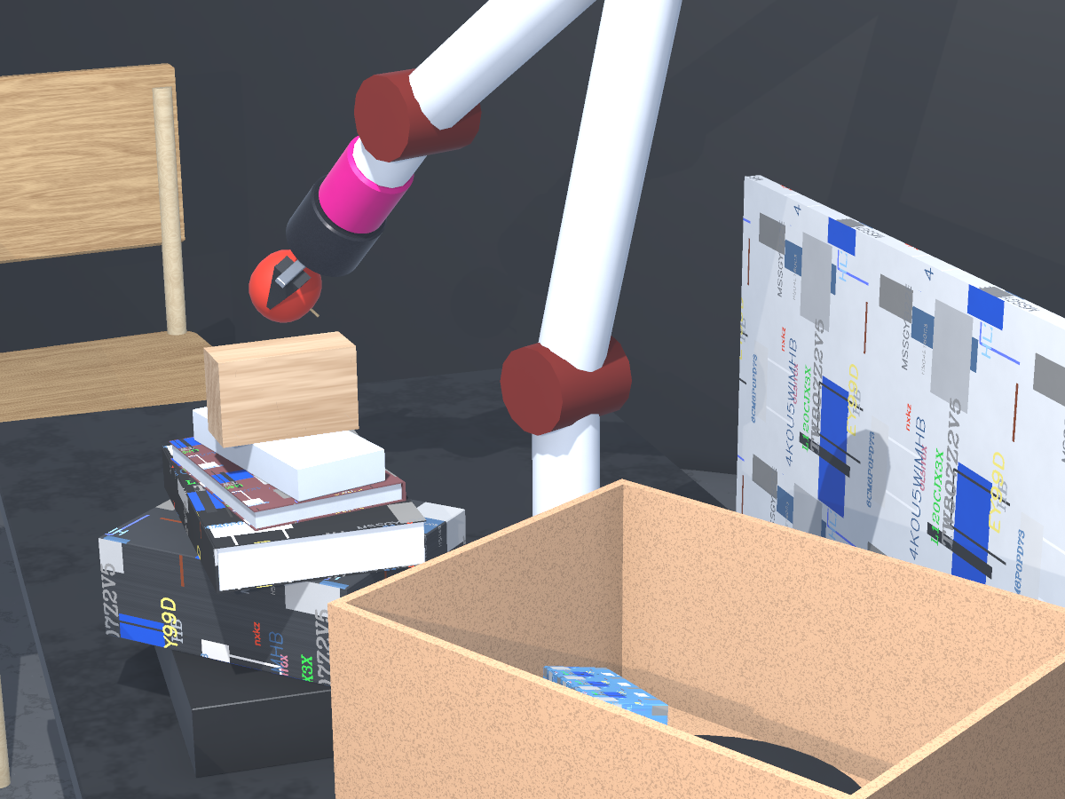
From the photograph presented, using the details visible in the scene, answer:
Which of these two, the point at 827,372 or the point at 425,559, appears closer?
the point at 425,559

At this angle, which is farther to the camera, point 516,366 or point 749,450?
point 749,450

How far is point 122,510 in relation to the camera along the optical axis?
1961 mm

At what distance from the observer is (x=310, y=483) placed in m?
1.471

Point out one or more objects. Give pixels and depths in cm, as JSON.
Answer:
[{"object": "block", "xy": [281, 389], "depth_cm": 150.9}]

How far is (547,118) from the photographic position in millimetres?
3688

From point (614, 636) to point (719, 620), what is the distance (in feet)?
0.322

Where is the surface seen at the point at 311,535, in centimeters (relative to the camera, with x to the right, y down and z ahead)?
(-15.4, 9.5, 145.1)

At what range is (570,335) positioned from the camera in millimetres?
1638

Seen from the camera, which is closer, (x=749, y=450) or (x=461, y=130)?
(x=461, y=130)

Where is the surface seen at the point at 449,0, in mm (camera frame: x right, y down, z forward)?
(-147, -707, 3682)

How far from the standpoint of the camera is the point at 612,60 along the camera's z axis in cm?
153.2

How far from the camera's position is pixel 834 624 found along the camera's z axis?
1436mm

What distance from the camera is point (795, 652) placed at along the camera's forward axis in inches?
57.70

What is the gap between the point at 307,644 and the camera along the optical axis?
1.479m

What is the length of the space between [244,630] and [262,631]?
1.6cm

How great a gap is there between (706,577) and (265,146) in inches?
99.88

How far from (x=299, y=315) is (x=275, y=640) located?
50.8 cm
